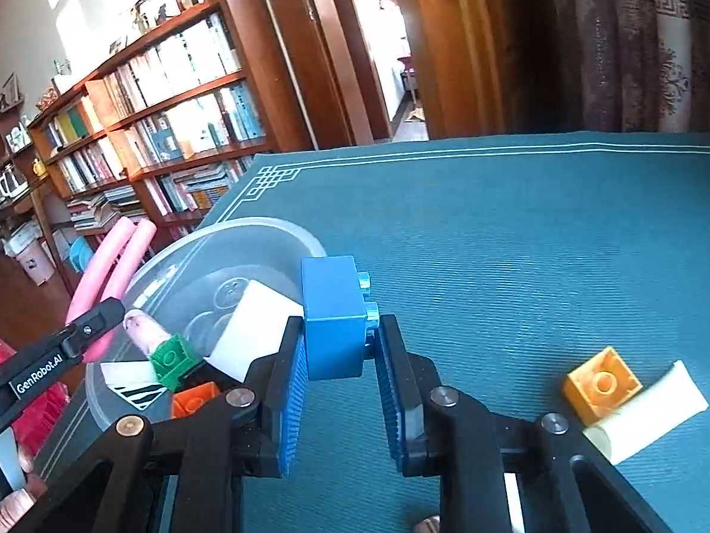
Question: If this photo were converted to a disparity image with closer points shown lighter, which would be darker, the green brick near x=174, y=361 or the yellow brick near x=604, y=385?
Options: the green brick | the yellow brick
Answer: the green brick

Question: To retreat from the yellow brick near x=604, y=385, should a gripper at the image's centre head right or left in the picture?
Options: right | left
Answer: left

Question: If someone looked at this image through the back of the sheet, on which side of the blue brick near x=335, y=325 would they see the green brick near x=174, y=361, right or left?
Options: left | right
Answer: right

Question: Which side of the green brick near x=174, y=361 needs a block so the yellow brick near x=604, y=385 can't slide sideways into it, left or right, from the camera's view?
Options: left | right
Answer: right

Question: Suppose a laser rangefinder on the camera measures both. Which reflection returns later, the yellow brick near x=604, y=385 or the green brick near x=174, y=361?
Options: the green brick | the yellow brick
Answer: the green brick

